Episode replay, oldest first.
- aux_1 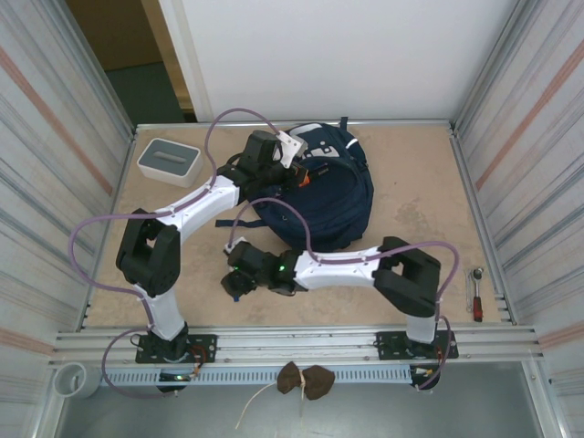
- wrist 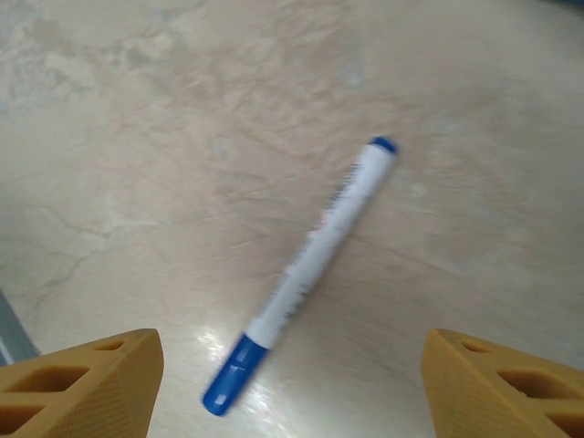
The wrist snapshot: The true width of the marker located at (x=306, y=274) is 1.3 cm.
